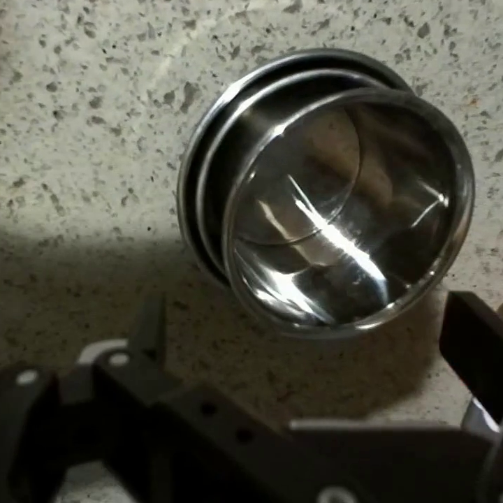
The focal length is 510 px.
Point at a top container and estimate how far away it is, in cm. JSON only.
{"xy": [349, 203], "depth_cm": 26.8}
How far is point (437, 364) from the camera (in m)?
0.359
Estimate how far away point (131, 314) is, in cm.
29.1
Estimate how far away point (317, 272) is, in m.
0.258
